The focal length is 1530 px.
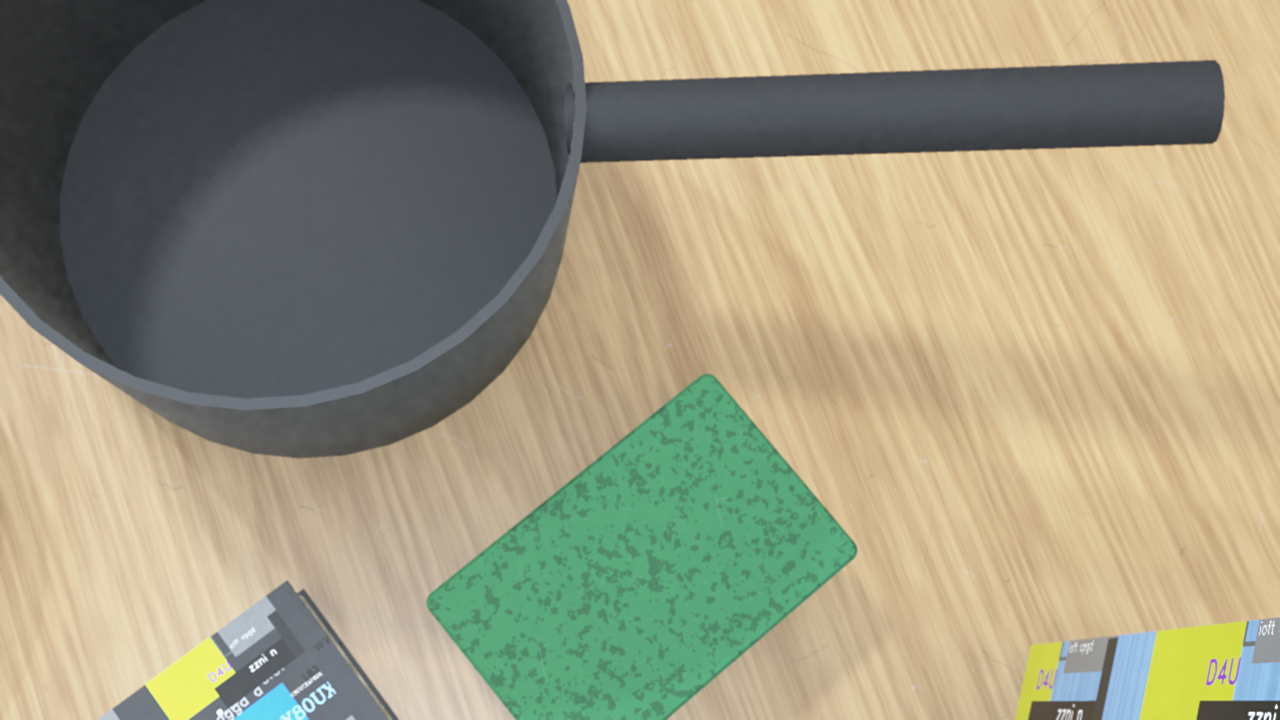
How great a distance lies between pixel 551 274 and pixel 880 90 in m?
0.12

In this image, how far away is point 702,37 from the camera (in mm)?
521

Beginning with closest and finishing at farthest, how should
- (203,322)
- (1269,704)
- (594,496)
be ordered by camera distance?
1. (1269,704)
2. (594,496)
3. (203,322)

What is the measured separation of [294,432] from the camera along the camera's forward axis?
0.43 meters

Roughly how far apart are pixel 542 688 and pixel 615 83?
17.1 centimetres

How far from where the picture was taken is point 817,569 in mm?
446

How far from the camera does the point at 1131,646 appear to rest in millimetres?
402

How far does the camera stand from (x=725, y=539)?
446 mm

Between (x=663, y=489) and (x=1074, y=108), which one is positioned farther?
(x=663, y=489)

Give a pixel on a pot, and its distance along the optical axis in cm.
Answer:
(403,186), 49.7 cm

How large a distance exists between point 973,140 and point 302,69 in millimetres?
226

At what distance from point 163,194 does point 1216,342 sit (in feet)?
1.15

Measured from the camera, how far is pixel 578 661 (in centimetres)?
43.5

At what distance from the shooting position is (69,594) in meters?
0.47

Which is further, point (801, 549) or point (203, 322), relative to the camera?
point (203, 322)

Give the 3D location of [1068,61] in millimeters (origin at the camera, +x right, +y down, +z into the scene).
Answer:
(149, -104, 530)

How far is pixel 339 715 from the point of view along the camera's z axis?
1.410 ft

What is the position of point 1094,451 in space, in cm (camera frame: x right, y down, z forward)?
(14.9, 3.0, 50.0)
